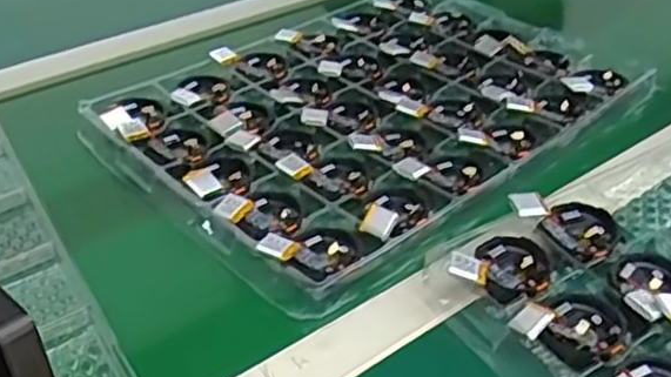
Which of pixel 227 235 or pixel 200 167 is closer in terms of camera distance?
pixel 227 235

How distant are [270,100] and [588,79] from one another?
0.946 ft

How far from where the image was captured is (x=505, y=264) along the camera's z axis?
50.4 centimetres

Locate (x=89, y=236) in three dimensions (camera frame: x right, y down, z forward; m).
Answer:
(-0.250, 0.049, 0.775)

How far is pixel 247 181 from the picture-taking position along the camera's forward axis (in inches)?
23.24

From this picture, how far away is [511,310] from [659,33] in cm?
98.7

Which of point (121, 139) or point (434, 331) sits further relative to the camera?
point (121, 139)

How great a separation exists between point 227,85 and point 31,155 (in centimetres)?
21.3

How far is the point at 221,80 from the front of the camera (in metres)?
0.710

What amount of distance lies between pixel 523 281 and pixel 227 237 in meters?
0.196

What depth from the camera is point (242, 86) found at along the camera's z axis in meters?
0.701

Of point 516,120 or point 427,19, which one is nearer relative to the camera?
point 516,120

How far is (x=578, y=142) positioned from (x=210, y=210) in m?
0.300

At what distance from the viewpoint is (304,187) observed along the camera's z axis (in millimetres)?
577

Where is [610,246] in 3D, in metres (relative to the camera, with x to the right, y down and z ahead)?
(0.183, 0.038, 0.523)

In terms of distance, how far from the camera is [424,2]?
0.860 meters

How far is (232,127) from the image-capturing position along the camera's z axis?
0.637m

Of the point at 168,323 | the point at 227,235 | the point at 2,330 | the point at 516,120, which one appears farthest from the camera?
the point at 168,323

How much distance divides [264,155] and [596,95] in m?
0.304

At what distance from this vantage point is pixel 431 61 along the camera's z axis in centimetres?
72.8

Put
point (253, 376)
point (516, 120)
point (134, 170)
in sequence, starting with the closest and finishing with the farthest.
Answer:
point (253, 376) < point (134, 170) < point (516, 120)

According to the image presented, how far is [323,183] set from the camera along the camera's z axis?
1.929 feet

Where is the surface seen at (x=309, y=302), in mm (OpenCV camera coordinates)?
(-16, 72, 489)
